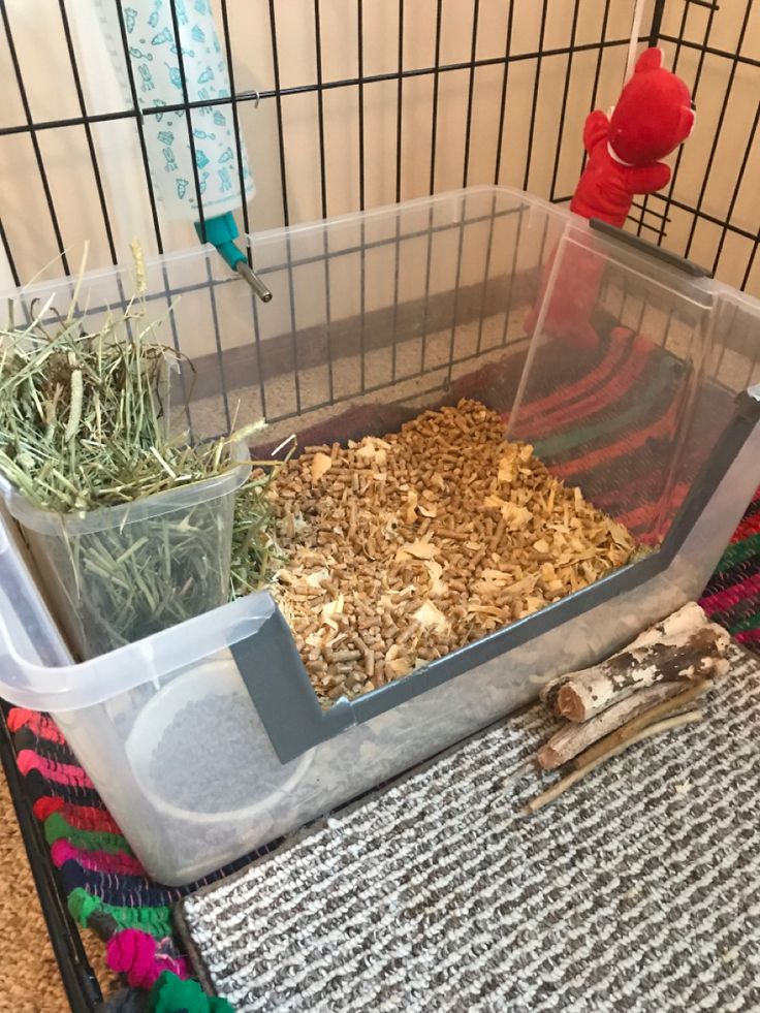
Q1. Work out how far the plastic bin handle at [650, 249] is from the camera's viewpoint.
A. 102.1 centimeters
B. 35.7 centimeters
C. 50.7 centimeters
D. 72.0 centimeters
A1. A

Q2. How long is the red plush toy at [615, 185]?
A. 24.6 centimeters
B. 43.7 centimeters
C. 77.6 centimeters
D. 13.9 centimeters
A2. A

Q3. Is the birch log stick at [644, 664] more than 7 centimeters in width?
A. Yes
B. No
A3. B

